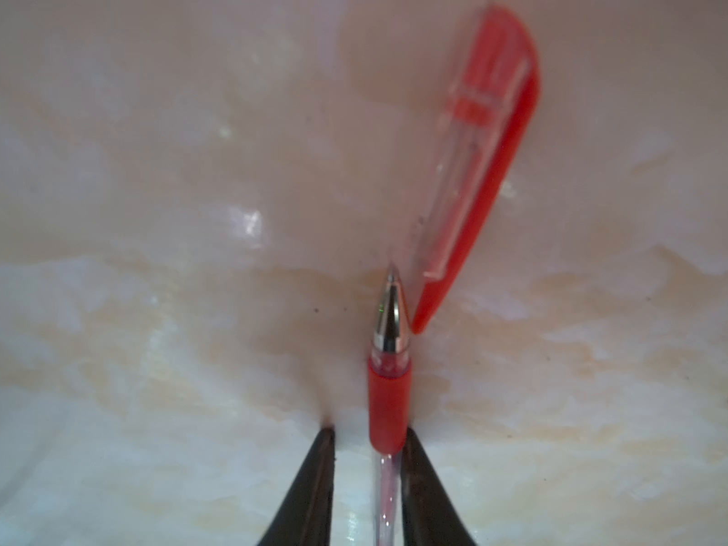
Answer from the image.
camera-nearest of the table at (125, 331) and pixel (568, 418) - the table at (125, 331)
the red pen at (387, 401) depth value - 82 millimetres
nearest to cam (pixel (286, 391)|pixel (673, 514)) - pixel (286, 391)
pixel (81, 283) distance to camera - 66 millimetres
line length pixel (249, 354) to pixel (451, 353) - 51 millimetres
pixel (451, 353) distance to camera - 78 millimetres
lens-to-pixel (249, 354) distance - 77 millimetres
pixel (7, 418) depth from viewpoint - 91 millimetres
